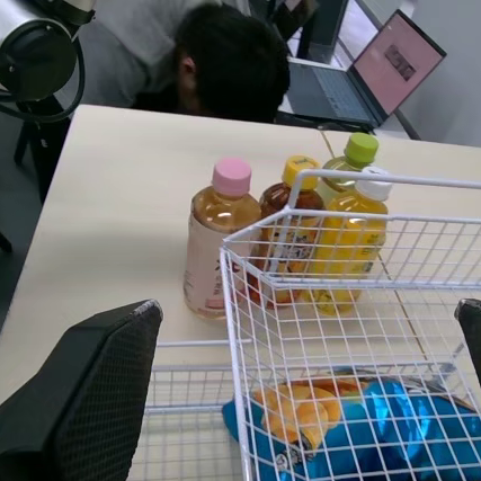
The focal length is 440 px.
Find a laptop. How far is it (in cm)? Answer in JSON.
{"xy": [363, 95], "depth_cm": 129.4}
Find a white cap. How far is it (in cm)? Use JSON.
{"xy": [375, 190], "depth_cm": 38.5}
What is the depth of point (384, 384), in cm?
29.1
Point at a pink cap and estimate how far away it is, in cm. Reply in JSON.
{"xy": [230, 177], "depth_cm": 35.1}
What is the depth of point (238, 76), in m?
0.826
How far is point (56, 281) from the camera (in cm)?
43.2
